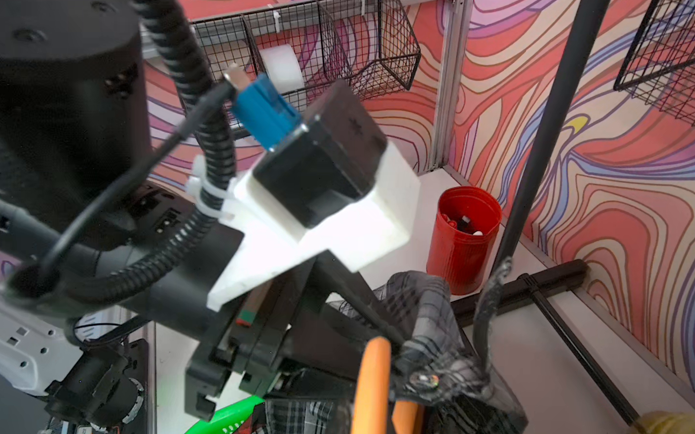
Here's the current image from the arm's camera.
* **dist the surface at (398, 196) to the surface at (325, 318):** 8.2 cm
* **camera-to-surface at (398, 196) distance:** 11.0 cm
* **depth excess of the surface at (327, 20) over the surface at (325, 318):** 41.6 cm
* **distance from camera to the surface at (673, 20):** 39.2 cm
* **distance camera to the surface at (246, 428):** 37.2 cm
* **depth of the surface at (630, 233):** 49.7 cm
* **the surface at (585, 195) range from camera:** 55.4 cm
